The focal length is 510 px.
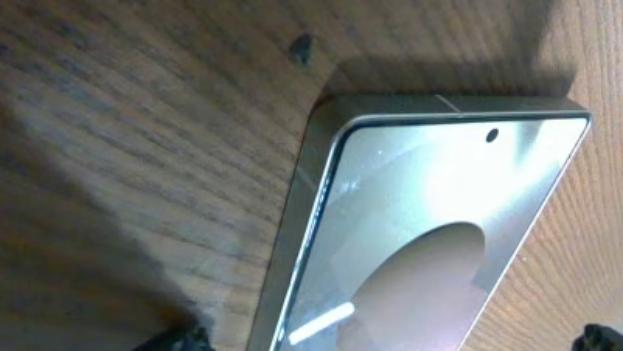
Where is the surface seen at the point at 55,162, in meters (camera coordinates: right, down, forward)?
(-0.030, -0.002, 0.066)

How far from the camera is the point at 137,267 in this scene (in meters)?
0.083

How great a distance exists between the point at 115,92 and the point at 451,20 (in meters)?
0.055

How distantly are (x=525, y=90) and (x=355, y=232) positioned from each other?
0.055 meters

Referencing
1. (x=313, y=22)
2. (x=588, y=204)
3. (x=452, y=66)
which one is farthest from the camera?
(x=588, y=204)

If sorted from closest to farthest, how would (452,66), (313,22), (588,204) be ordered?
(313,22) → (452,66) → (588,204)

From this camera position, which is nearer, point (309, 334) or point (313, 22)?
point (313, 22)

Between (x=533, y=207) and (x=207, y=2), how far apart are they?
0.105 metres

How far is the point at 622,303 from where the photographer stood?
0.382m

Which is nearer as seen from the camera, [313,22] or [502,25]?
[313,22]

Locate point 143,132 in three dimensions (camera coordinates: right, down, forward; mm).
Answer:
(-21, -6, 70)

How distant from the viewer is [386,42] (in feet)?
0.269

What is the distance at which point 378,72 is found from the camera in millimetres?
85

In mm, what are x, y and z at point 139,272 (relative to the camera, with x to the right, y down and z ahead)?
(-26, 15, 84)

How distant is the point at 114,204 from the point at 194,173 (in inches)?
0.45

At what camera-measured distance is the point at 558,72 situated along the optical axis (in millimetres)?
116

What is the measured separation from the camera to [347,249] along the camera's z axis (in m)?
0.097

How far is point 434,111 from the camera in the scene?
0.088 meters

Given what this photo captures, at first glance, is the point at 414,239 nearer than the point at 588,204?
Yes

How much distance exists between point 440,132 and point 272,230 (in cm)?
3.5

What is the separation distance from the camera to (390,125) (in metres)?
0.082

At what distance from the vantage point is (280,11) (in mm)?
69

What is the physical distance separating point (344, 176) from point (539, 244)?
0.421ft
